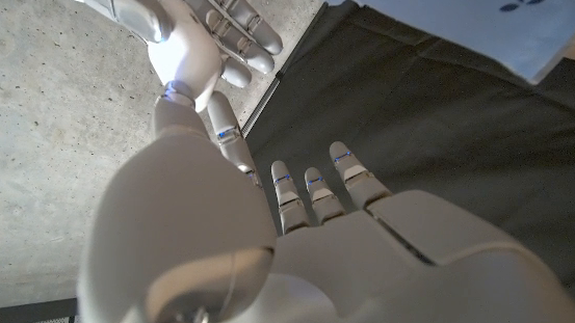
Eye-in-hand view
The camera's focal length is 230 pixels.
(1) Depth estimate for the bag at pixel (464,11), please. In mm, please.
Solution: 127 millimetres
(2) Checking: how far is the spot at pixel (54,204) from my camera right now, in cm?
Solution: 72.4 centimetres
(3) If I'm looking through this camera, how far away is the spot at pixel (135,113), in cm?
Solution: 70.3 centimetres
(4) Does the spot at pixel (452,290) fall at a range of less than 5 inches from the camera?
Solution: Yes
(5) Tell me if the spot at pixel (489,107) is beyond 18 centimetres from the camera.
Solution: Yes
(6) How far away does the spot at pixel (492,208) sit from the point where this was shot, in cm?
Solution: 38.8 centimetres
